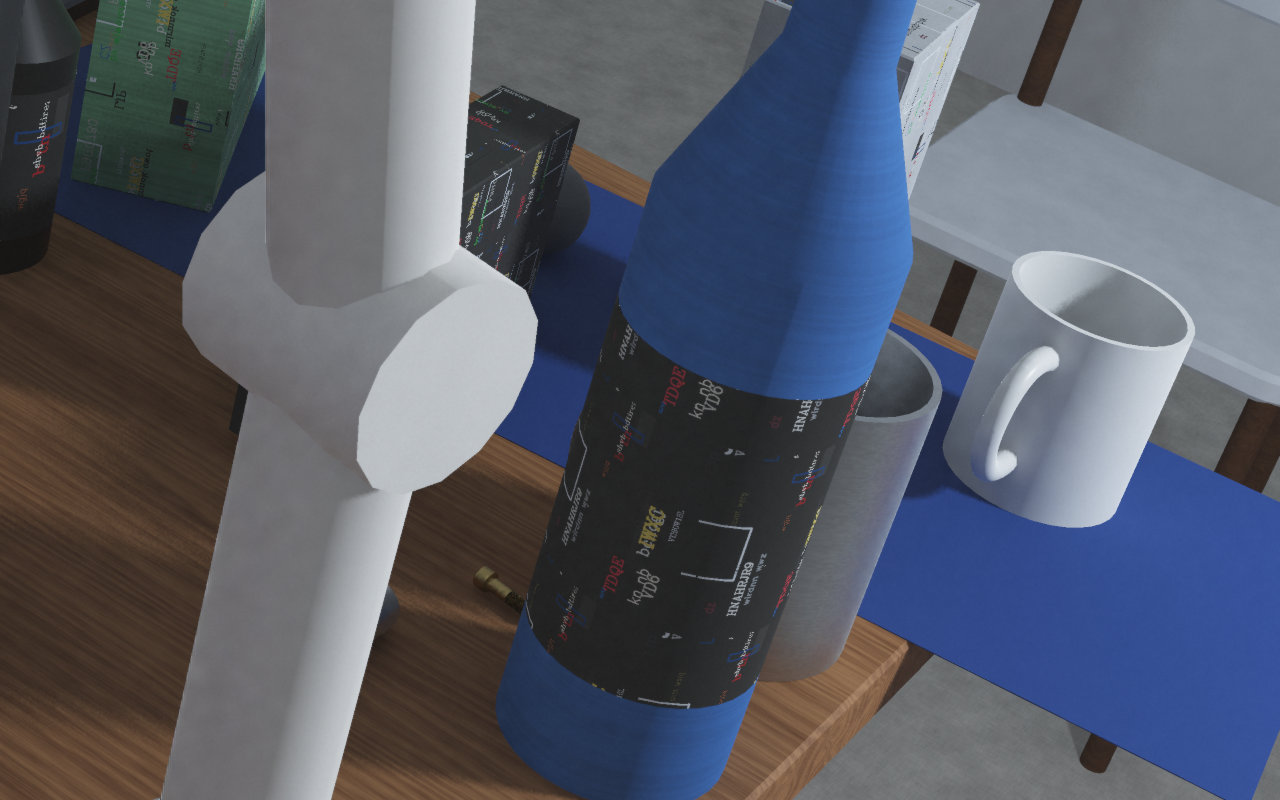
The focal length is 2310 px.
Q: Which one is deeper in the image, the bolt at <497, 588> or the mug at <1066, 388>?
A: the mug
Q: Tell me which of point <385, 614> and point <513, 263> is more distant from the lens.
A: point <513, 263>
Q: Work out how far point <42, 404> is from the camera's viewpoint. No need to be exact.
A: approximately 804 mm
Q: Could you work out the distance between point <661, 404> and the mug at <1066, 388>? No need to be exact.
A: approximately 298 mm
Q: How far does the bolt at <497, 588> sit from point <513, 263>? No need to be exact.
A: approximately 184 mm
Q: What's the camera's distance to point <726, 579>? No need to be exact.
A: approximately 662 mm
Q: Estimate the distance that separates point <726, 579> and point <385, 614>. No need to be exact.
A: approximately 127 mm
